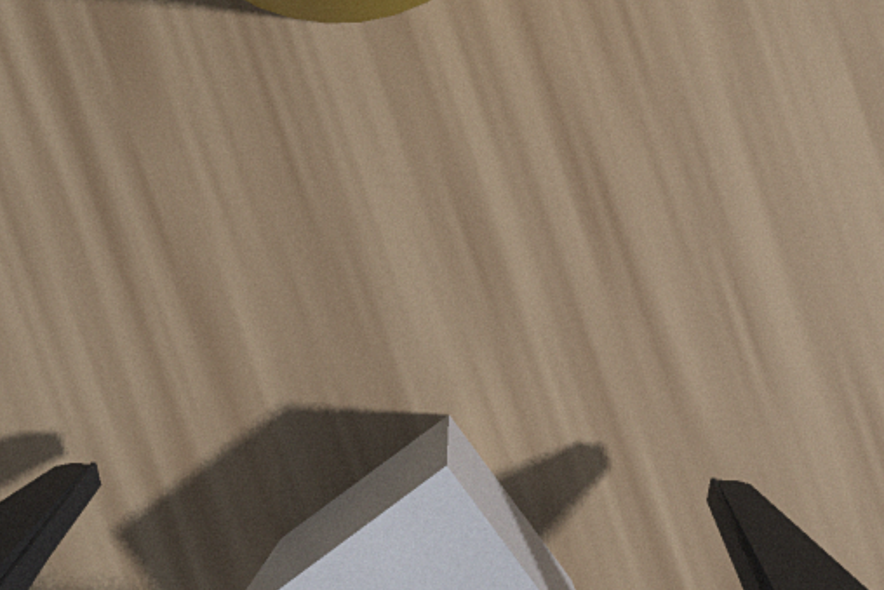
lateral correction for the surface at (328, 14) = Left.
jaw tips to the surface at (328, 14) forward along the approach axis = 5 centimetres.
tool-frame planar TCP move to the surface at (91, 107) = 6 centimetres left, 5 centimetres up.
hand-cam up/down offset from the gripper axis to the surface at (328, 14) = 7 centimetres up.
the block separation from fingertips = 2 centimetres.
